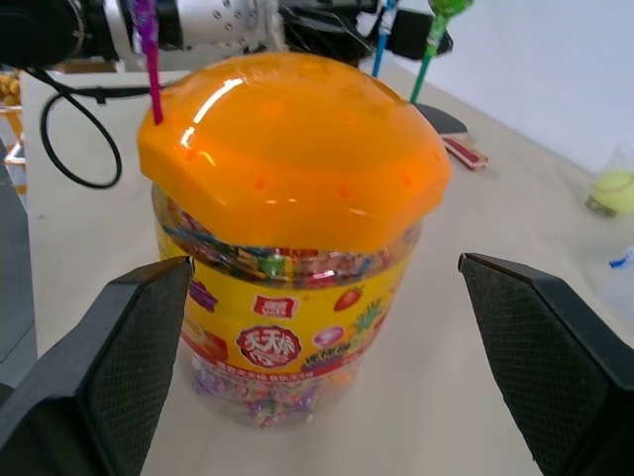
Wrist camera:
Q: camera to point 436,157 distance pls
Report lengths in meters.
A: 0.157 meters.
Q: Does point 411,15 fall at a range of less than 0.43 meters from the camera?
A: Yes.
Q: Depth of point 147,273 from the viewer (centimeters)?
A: 8.4 centimeters.
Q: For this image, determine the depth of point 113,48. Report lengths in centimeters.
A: 30.9 centimeters.
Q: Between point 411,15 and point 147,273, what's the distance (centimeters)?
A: 27.7 centimeters.
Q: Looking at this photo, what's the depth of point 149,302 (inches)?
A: 3.0 inches.
